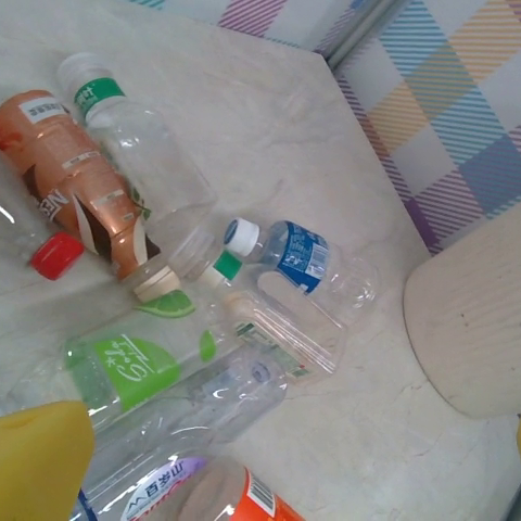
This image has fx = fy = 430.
<question>If the camera image were accidentally flipped horizontally twice, which side of the gripper would the long bottle at (131,132) be on, right or left?</question>
<answer>Left.</answer>
<question>If the camera rolled a half turn around its lens axis, which side of the image would the long bottle at (131,132) be on, right or left?</question>
<answer>Right.</answer>
